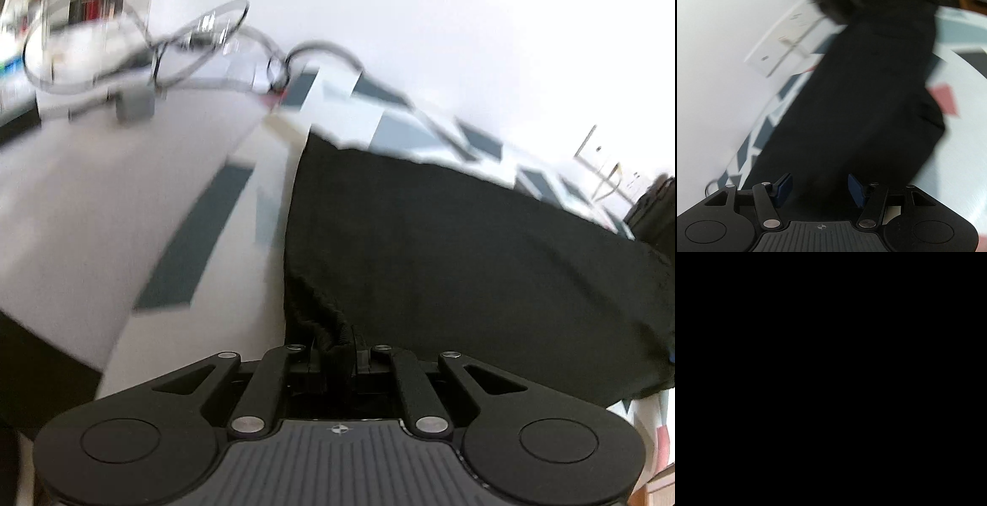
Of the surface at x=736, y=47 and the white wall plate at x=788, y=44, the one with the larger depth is the white wall plate at x=788, y=44.
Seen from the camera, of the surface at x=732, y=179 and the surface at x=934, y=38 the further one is the surface at x=732, y=179.
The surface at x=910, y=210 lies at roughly 6.1 cm from the camera.
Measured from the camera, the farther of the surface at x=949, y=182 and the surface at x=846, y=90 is the surface at x=846, y=90.
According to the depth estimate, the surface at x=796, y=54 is 48.3 cm from the camera.
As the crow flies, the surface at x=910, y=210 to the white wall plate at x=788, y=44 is 52.0 cm.
